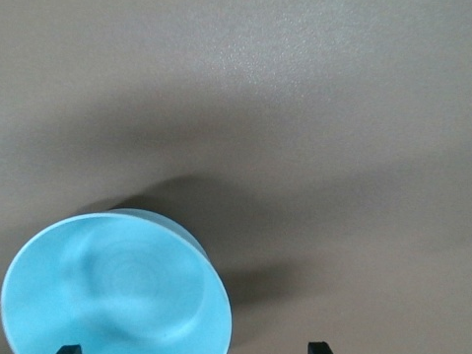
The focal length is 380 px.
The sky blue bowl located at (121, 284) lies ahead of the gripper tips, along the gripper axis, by 8.0 cm.
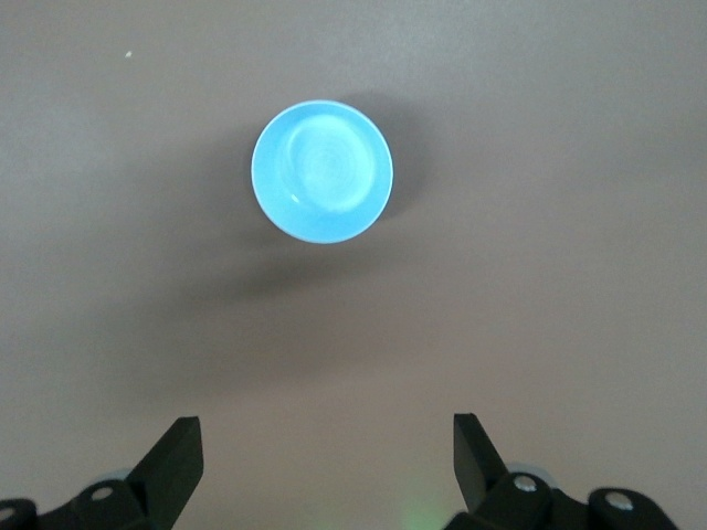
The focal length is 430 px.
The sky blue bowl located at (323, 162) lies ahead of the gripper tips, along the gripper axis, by 25.5 cm.
